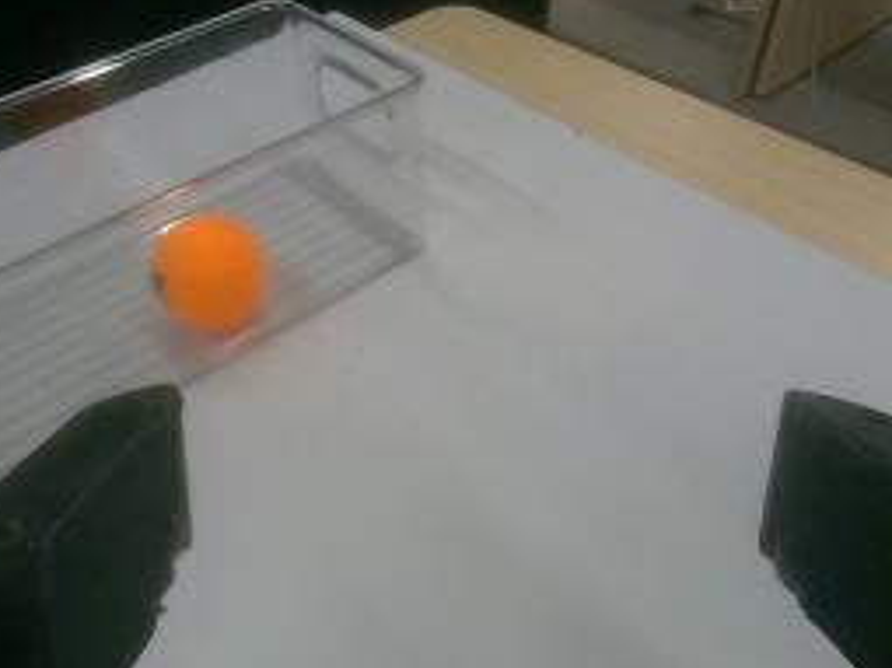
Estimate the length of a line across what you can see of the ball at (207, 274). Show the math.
Real size ≈ 4.0 cm
Edges: (169, 313), (251, 231)
Size in pixels = √((251 − 169)² + (313 − 231)²) = 116 px
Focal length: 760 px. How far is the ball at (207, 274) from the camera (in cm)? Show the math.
Depth = focal length × real size ÷ size in pixels = 760 × 4.0 ÷ 116 = 26.2 cm
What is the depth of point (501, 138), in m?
0.37
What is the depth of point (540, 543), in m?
0.22
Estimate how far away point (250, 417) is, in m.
0.26
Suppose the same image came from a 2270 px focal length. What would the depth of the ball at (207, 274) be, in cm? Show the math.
Depth = focal length × real size ÷ size in pixels = 2270 × 4.0 ÷ 116 = 78.3 cm
